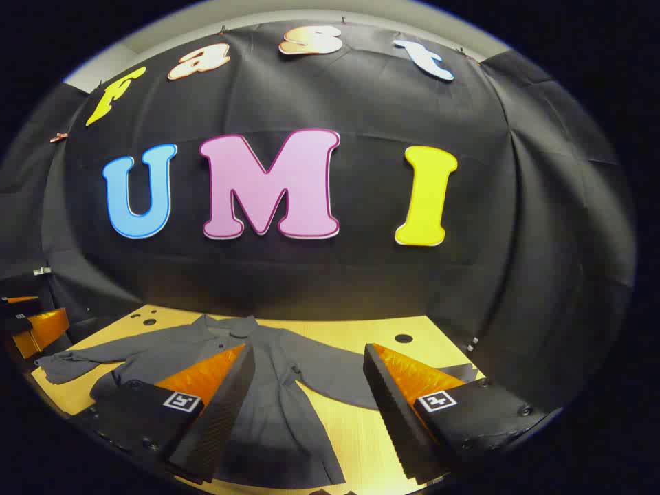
depth of the spot at (x=163, y=325) = 53.3 centimetres.
the spot at (x=217, y=323) distance from viewpoint = 58.6 centimetres.
depth to the spot at (x=472, y=181) = 54.3 centimetres.
the spot at (x=472, y=181) ↔ the spot at (x=163, y=325) distance = 111.0 centimetres.
the spot at (x=161, y=136) depth (from camera) = 39.9 centimetres.
the spot at (x=379, y=226) z distance from camera = 56.8 centimetres.
